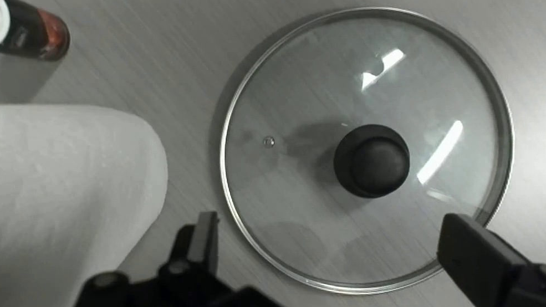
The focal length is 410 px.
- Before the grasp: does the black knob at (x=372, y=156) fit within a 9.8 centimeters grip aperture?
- yes
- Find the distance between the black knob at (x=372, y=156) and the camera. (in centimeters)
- approx. 30.0 centimeters
